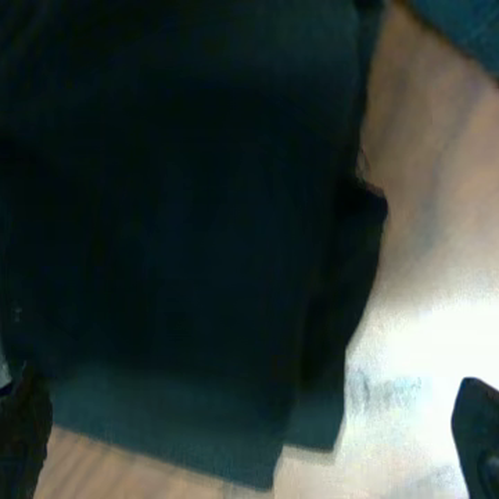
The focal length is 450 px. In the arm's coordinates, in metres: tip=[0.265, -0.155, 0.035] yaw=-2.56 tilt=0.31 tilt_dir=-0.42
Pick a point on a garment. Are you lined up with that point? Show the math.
Garment: at (197, 124)
Going straight down, the gripper lands at: (277, 332)
Offset right in the image ≈ -0.023 m
Offset up in the image ≈ 0.064 m
Image right, in the arm's axes = (cos(yaw), sin(yaw)) = (cos(-2.56), sin(-2.56)) = (-0.836, -0.549)
Image up, in the arm's axes = (-sin(yaw), cos(yaw)) = (0.549, -0.836)
Move = offset right * image right + offset up * image up = -0.023 * (-0.836, -0.549) + 0.064 * (0.549, -0.836) = (0.054, -0.041) m
Goal = tip + move = (0.265, -0.155) + (0.054, -0.041) = (0.319, -0.196) m
Length of the move = sqrt(0.054^2 + (-0.041)^2) = 0.068 m
Lined up (within 0.02 m)? 0.068 >= 0.02, so no
